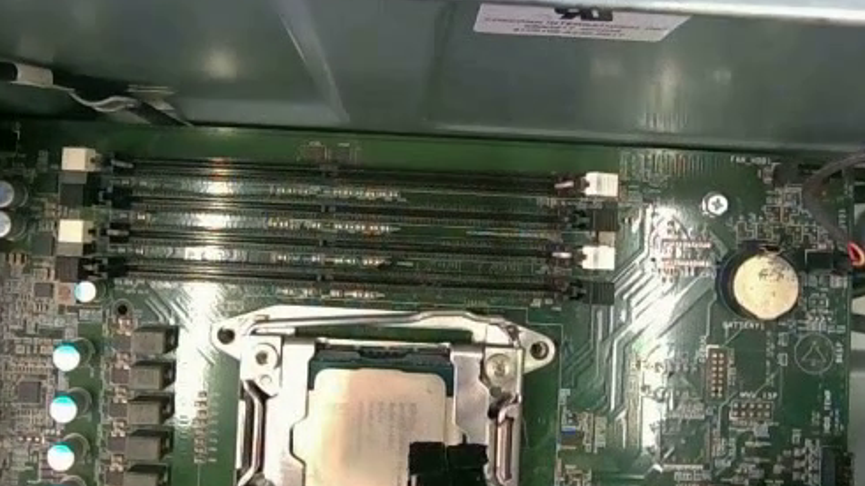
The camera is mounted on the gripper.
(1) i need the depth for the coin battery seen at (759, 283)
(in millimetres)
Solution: I'd estimate 208 mm.
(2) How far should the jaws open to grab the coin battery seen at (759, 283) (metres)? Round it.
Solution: Looks like 0.02 m.
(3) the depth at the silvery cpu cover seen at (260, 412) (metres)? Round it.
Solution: Roughly 0.21 m from the viewpoint.
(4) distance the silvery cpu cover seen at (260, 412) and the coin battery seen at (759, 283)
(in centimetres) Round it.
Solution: About 15 cm.
